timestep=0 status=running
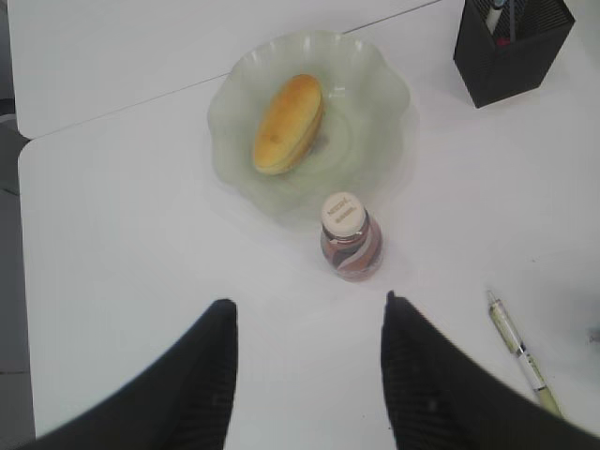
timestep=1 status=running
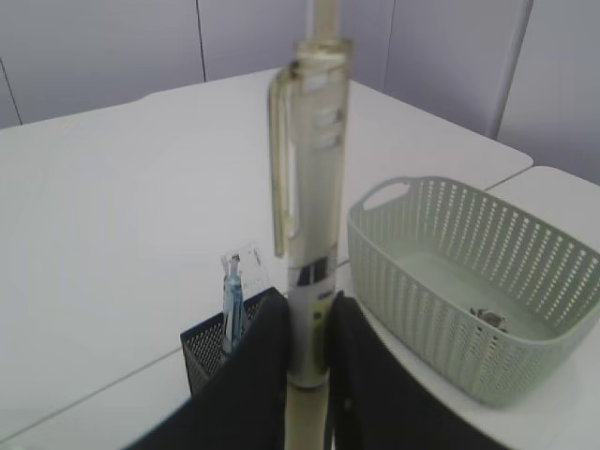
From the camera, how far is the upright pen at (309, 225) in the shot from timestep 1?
about 93 millimeters

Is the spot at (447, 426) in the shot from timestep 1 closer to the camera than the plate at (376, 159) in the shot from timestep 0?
yes

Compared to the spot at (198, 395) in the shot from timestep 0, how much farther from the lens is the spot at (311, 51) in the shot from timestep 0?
about 444 millimeters

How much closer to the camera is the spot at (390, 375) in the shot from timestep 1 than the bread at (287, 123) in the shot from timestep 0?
400 millimeters

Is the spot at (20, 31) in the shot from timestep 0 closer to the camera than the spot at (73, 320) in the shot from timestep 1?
no

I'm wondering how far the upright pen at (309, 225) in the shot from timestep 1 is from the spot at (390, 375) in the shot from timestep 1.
about 32 millimeters

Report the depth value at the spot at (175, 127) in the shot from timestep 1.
about 813 millimeters

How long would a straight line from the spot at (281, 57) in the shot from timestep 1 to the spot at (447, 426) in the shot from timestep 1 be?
about 1180 millimeters

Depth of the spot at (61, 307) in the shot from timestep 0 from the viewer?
about 538 millimeters

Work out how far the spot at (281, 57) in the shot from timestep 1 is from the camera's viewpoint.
about 1168 millimeters

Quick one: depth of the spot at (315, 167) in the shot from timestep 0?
about 529 millimeters

